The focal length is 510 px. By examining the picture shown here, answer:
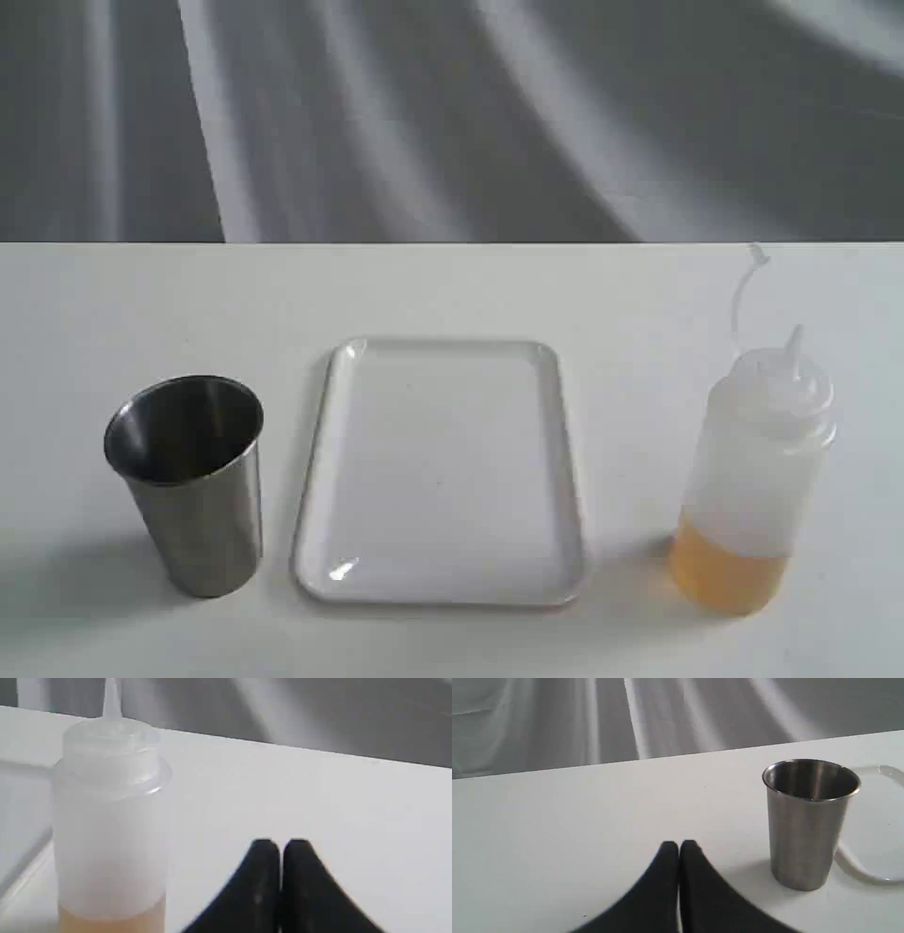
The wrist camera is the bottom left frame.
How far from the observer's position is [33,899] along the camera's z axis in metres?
0.429

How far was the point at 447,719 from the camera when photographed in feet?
3.846

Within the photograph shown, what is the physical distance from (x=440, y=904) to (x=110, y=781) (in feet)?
1.079

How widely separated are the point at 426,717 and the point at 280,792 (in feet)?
2.385

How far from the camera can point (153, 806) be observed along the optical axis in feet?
1.021

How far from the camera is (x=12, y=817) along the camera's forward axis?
1.694 ft

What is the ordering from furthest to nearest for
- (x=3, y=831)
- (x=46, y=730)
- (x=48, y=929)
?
1. (x=46, y=730)
2. (x=3, y=831)
3. (x=48, y=929)

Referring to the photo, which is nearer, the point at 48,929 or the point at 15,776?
the point at 48,929

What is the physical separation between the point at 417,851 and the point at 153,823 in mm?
328

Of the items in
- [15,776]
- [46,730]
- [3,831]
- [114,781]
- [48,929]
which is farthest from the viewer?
[46,730]

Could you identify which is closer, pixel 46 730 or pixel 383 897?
pixel 383 897

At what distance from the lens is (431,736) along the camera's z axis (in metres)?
1.201

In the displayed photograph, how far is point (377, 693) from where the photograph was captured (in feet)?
3.823

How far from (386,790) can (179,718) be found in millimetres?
748

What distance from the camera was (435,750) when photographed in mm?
1217

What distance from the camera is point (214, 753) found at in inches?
26.95

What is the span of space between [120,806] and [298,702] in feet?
3.186

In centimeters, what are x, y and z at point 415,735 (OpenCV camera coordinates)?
(46.0, -17.0, 120.6)

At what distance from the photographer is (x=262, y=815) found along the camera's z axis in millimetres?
565

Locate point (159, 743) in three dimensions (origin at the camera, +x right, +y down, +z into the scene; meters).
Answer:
(-0.088, -0.082, 0.690)

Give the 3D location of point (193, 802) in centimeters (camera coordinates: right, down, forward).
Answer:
(-3.6, -0.4, 57.4)

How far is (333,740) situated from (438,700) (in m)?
0.263

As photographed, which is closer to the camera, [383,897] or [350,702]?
[383,897]
